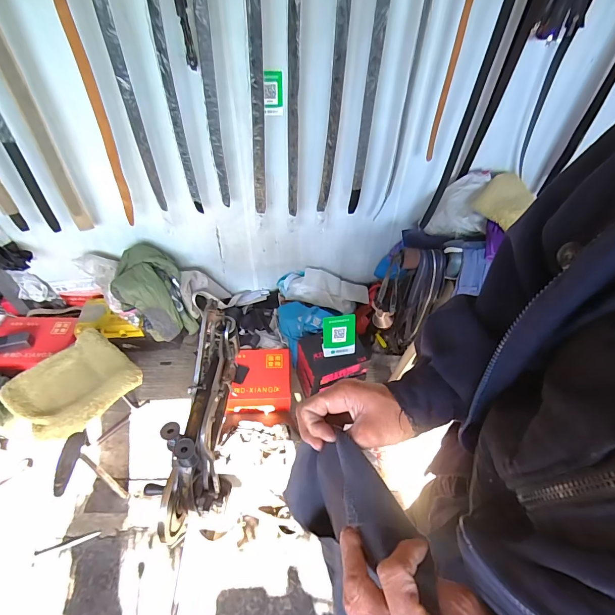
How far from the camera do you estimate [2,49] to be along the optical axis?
29.46 inches

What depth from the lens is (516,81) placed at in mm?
887

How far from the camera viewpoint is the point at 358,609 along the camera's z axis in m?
0.26

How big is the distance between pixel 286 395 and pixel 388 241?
686 millimetres

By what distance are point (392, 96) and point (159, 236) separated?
83.0 cm

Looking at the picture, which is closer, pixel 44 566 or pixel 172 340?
pixel 44 566

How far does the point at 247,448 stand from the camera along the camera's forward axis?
111.2 centimetres

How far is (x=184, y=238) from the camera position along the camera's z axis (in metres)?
1.24

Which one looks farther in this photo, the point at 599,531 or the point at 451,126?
the point at 451,126

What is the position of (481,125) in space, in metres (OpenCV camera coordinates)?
(0.466, -0.488, 0.988)

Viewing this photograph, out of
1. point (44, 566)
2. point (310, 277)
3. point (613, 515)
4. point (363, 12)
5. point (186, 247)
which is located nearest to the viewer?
point (613, 515)

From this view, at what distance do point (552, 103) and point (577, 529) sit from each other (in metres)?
1.08

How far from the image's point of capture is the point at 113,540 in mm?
1000

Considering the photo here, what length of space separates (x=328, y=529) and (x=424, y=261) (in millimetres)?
816

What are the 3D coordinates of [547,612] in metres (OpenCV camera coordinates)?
(0.110, 0.141, 0.169)

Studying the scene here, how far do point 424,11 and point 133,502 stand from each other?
4.737 ft

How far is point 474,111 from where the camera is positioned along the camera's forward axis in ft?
3.07

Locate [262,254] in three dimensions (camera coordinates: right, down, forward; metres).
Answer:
(-0.174, -0.203, 1.379)

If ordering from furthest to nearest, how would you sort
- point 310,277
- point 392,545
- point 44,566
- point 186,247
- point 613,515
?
point 310,277
point 186,247
point 44,566
point 392,545
point 613,515

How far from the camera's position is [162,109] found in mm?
865

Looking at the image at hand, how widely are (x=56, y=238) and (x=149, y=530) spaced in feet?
3.11

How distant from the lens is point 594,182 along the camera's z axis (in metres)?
0.24

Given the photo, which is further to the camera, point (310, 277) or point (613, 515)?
point (310, 277)
